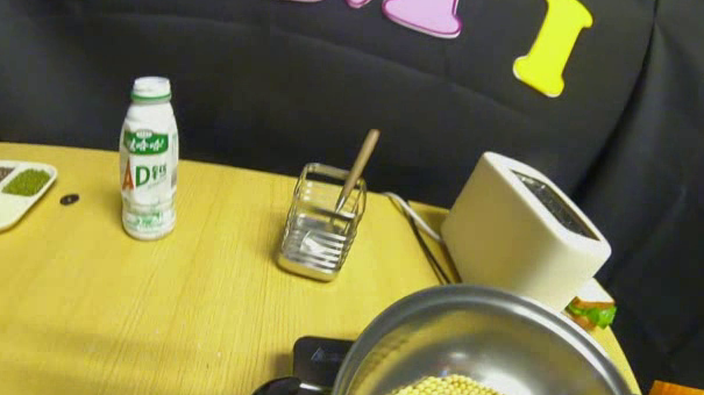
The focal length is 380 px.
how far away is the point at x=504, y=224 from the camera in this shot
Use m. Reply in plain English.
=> Seen from the camera, the point at x=504, y=224 lies at a depth of 0.407 metres.
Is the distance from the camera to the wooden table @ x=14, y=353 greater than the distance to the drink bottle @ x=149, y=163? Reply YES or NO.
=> NO
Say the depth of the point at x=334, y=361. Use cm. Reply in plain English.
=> The depth of the point at x=334, y=361 is 24.1 centimetres.
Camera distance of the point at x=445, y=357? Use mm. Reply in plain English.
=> The z-distance from the camera to the point at x=445, y=357 is 243 millimetres.
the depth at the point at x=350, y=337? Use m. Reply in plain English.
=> The point at x=350, y=337 has a depth from the camera of 0.335 metres.
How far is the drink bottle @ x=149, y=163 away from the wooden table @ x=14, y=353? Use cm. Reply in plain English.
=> The distance of the drink bottle @ x=149, y=163 from the wooden table @ x=14, y=353 is about 24.7 centimetres.
